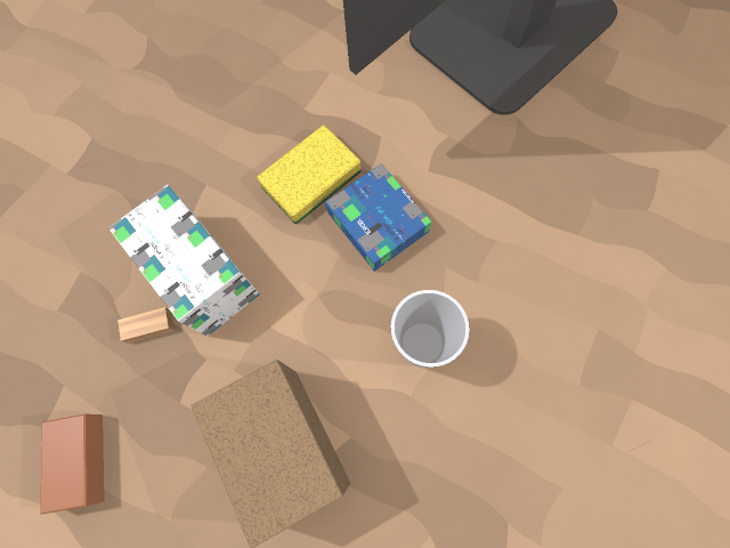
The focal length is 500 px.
Find which of the box @ (270,451) and point (572,35) lies farther from the camera.
Answer: That's point (572,35).
Find which of point (711,518) and point (582,90) lies farther from the camera.
Answer: That's point (582,90).
please estimate depth for the cup @ (429,328)
Answer: About 51.4 centimeters from the camera.
Measure how far the cup @ (429,328) and the block @ (72,462) are from each other.
Answer: Best guess: 35.7 centimeters.
Along the viewing direction, how far away is point (664,289)?
Answer: Roughly 52.1 centimeters from the viewpoint.
please estimate depth for point (524,325)
Answer: The depth is 51.5 centimeters.
how far apart point (332,190) and the box @ (270,451)
Answer: Best guess: 28.4 centimeters.
